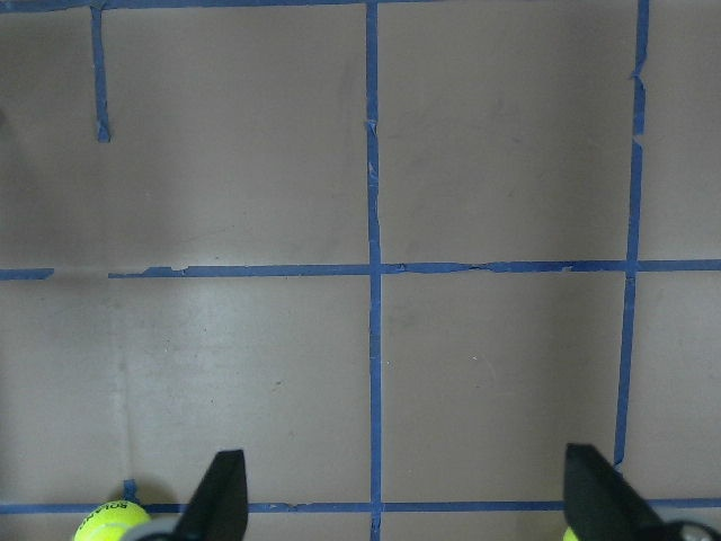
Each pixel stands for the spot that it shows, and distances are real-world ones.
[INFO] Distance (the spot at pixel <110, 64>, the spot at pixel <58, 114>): 67 mm
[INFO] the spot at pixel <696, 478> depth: 512 mm
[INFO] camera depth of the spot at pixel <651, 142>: 468 mm
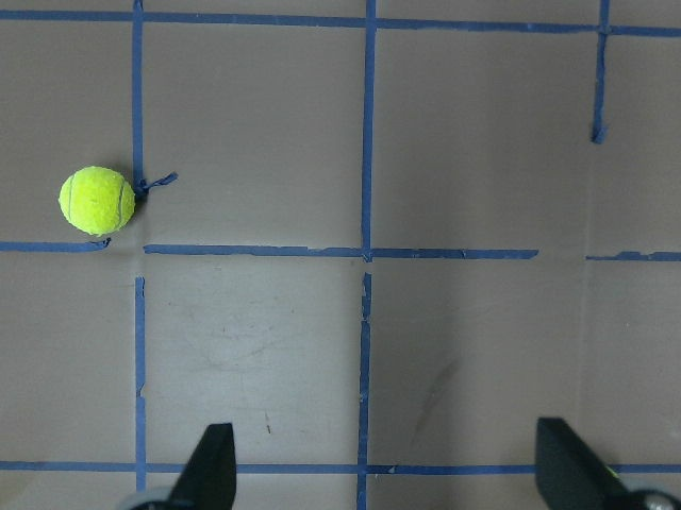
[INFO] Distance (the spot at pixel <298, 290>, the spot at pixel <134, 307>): 175 mm
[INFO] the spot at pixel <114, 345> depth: 527 mm
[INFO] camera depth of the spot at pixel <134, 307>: 525 mm
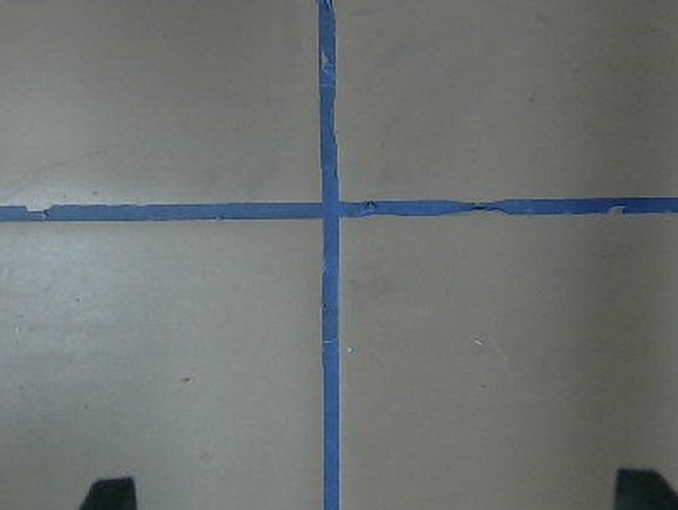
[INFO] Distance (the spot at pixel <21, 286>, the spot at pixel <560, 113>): 355 mm
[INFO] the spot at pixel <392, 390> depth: 511 mm
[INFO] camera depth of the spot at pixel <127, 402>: 509 mm
